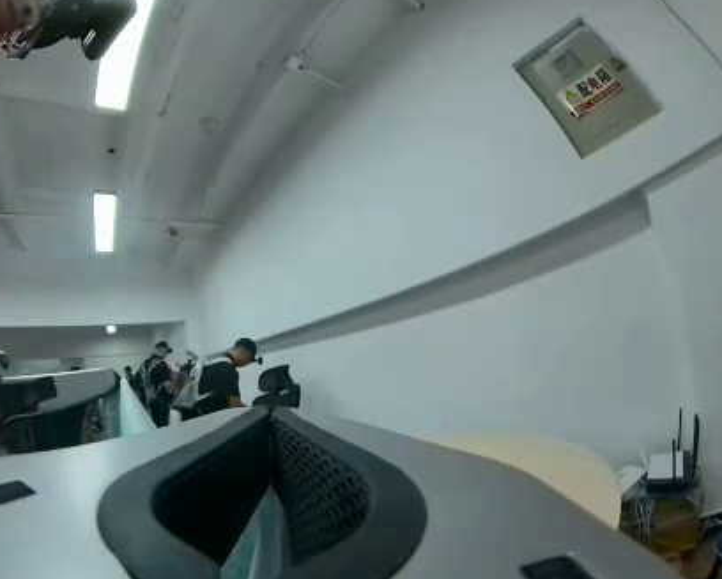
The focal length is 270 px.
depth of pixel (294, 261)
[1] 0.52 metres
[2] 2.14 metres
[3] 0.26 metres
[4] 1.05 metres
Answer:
2
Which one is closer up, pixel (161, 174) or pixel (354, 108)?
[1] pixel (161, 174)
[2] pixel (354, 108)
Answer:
2
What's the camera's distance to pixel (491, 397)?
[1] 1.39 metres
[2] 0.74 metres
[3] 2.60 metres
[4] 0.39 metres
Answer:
1
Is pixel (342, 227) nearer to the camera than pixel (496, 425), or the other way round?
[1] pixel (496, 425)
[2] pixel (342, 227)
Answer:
1
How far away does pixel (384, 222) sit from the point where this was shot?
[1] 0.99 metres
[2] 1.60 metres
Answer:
2
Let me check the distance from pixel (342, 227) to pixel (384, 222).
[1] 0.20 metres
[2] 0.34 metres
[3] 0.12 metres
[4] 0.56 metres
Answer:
2
